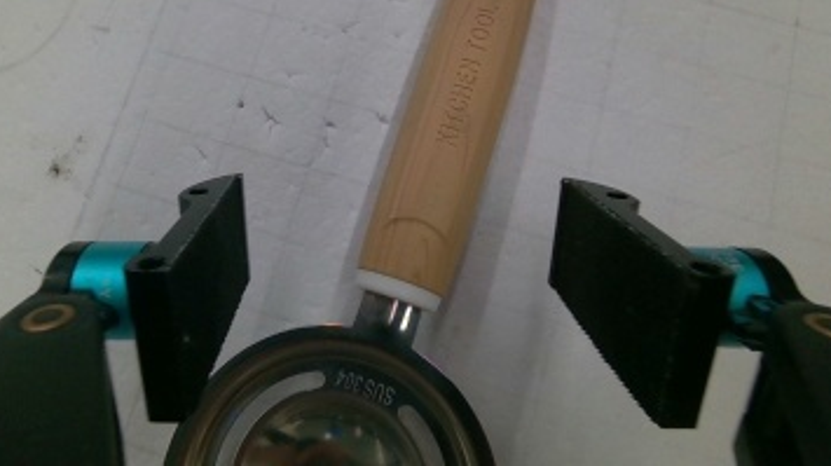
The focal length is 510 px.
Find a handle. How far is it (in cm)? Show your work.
Location: (452, 120)
Opposite edges: (416, 83), (503, 111)
Size in the image = sqrt((503 - 416)^2 + (111 - 83)^2) = 91 px
Real size ≈ 2.2 cm
Depth = focal length * real size / size in the image = 510 * 2.2 / 91 = 12.3 cm
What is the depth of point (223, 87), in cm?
14.0
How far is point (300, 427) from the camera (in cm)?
11.5
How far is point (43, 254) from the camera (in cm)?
13.2
